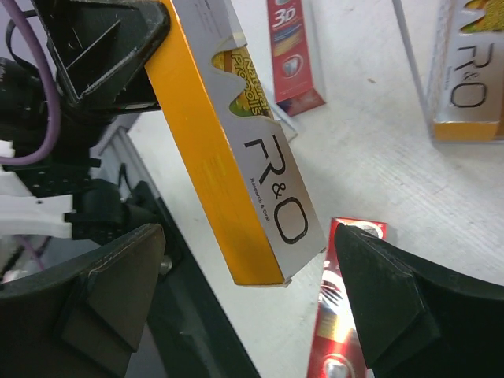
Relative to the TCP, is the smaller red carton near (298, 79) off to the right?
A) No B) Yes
B

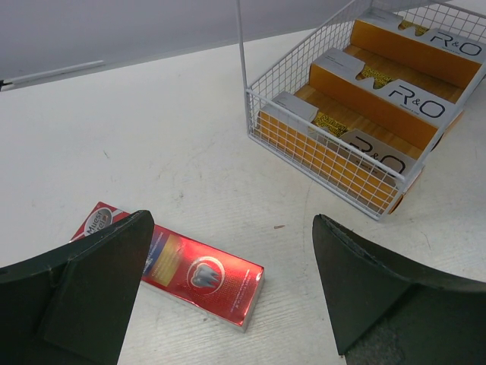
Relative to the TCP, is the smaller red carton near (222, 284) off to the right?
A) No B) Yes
A

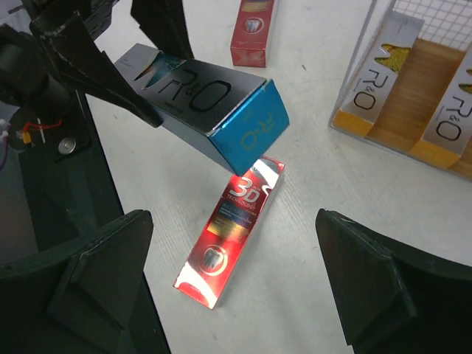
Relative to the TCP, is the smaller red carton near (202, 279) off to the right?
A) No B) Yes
A

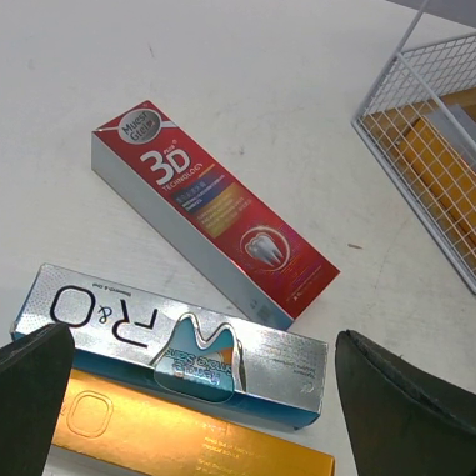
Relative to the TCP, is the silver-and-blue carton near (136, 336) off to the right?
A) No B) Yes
A

